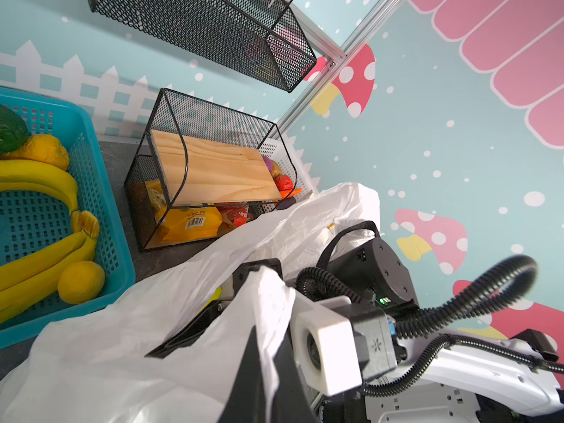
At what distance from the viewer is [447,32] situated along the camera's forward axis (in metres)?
0.609

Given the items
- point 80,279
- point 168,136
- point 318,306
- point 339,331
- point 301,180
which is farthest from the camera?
point 301,180

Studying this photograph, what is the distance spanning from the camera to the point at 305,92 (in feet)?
2.716

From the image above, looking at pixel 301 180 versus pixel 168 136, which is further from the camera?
pixel 301 180

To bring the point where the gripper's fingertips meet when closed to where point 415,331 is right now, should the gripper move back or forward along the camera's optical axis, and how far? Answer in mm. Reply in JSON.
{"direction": "forward", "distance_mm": 67}

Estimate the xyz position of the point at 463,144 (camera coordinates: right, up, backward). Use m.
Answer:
(0.450, 0.156, -0.616)

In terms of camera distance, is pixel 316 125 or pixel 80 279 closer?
pixel 80 279

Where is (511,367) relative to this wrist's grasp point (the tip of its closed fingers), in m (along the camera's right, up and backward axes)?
(0.261, -0.114, -0.190)

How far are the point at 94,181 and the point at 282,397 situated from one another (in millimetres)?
466

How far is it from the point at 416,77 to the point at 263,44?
0.429 m

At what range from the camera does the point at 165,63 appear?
0.497m

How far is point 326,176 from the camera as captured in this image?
842mm

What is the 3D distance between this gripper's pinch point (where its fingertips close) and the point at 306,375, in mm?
63

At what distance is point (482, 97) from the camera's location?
58.5 centimetres

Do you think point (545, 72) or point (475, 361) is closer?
point (475, 361)

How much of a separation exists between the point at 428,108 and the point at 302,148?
1.294 feet

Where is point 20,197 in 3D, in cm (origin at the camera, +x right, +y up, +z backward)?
(-43.7, 2.1, -36.6)

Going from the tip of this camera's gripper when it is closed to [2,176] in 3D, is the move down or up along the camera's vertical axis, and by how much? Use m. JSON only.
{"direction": "up", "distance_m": 0.097}

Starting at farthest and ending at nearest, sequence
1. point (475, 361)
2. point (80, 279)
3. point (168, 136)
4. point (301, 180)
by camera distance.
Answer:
point (301, 180)
point (168, 136)
point (80, 279)
point (475, 361)

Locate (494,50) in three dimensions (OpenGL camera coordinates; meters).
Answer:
(0.485, 0.346, -0.564)

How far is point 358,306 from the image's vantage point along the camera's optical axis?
5.84 inches

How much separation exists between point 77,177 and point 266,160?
0.545m

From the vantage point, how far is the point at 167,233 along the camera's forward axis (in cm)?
43.0

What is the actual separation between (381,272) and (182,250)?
0.445 m

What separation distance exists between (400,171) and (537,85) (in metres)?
0.301

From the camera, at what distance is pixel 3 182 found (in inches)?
13.18

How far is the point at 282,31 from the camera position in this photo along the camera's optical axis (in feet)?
1.682
